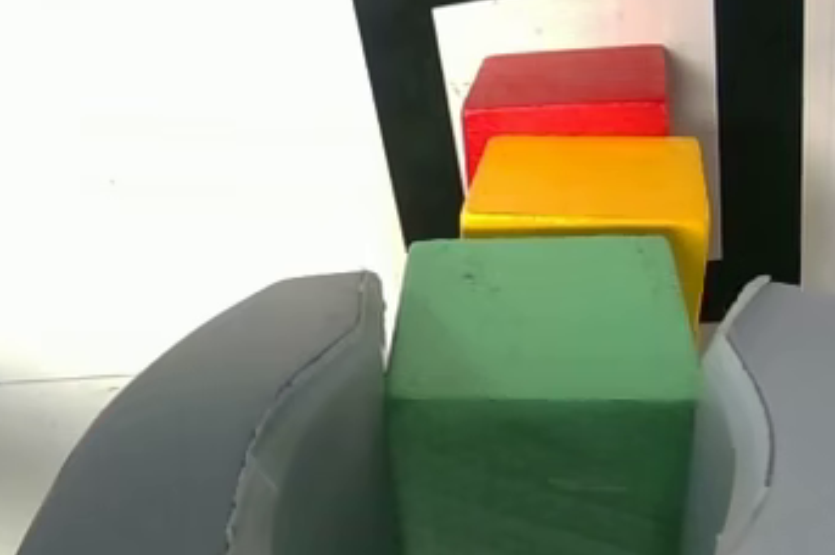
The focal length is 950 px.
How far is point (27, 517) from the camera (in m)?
0.342
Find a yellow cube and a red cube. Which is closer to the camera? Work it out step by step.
Yellow cube: pixel (534, 186), depth ≈ 16.4 cm
Red cube: pixel (568, 91), depth ≈ 19.3 cm
Depths: 16.4 < 19.3
Closer: yellow cube
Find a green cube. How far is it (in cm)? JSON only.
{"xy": [595, 405], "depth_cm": 10.8}
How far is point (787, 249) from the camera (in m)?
0.231
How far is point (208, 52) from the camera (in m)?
0.235
